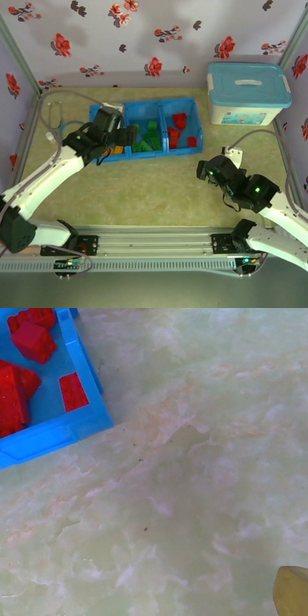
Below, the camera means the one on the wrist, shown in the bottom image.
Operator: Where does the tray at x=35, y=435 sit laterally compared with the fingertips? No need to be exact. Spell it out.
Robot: Left by eight centimetres
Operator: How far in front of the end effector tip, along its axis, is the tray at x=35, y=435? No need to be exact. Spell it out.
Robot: Twenty centimetres
